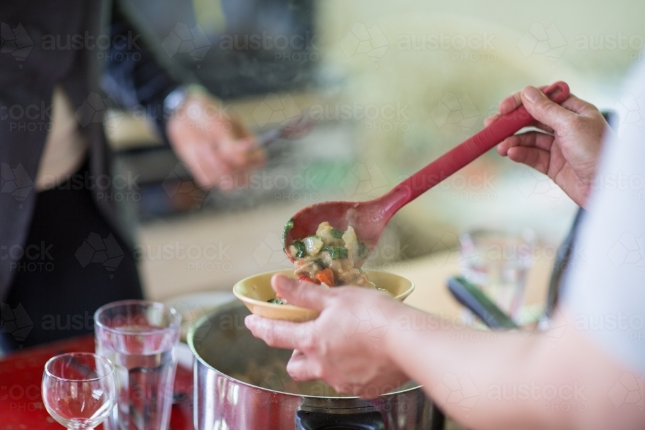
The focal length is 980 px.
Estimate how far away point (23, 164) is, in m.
1.10
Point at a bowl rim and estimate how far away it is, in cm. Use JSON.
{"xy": [300, 307], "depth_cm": 75.1}
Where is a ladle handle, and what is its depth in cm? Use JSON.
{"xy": [466, 153], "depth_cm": 85.1}
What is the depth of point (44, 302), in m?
1.20
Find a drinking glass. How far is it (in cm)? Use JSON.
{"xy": [498, 265], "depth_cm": 112.9}
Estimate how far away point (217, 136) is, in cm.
120.1
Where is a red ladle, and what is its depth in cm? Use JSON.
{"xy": [413, 185], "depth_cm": 84.6}
